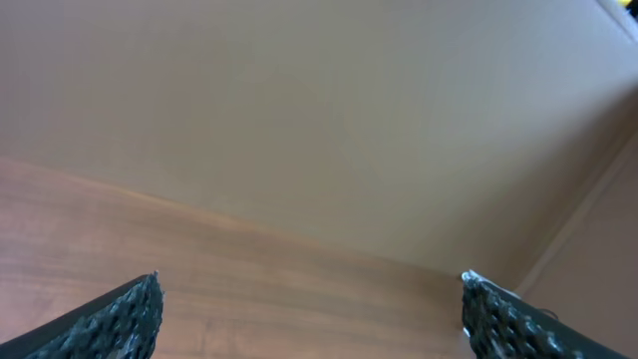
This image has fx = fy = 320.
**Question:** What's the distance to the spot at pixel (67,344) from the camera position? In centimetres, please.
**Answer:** 6.1

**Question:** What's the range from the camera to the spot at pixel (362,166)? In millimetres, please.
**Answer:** 693

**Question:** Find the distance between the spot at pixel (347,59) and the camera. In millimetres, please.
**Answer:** 595

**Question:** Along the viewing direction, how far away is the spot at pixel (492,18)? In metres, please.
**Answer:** 0.640

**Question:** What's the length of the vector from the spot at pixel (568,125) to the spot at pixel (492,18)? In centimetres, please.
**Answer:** 37.6

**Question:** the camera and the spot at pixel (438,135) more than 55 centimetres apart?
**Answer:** Yes.

